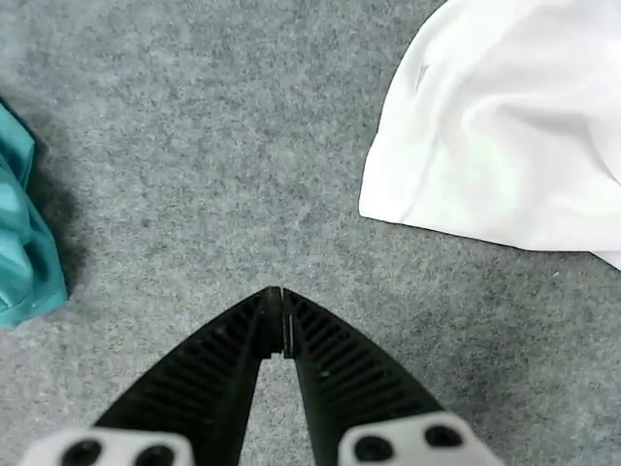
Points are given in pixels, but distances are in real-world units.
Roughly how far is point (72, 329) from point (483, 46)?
0.24 meters

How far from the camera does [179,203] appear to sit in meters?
0.22

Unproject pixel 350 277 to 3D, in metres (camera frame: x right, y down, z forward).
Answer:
(0.026, 0.025, 0.226)

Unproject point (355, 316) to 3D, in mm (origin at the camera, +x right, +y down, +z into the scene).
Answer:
(29, 46, 230)

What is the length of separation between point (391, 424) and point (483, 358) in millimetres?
183

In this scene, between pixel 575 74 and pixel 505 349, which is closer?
pixel 575 74

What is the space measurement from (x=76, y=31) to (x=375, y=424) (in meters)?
0.21

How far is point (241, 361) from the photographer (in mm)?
101

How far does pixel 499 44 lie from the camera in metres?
0.20

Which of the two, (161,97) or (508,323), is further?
(508,323)

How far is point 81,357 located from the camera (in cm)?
23.2

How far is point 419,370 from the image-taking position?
23.8 cm

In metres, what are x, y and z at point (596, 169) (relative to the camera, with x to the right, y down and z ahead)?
(0.139, -0.028, 0.208)

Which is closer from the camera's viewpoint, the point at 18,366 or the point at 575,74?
the point at 575,74

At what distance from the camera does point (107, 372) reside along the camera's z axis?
23.5 centimetres

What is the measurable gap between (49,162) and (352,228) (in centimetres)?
14.9

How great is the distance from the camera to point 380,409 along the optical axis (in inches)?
3.33

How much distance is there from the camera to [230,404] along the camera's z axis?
88mm

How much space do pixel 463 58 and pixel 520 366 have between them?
162mm

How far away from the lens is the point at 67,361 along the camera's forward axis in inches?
9.17

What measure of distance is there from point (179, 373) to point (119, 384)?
167 mm
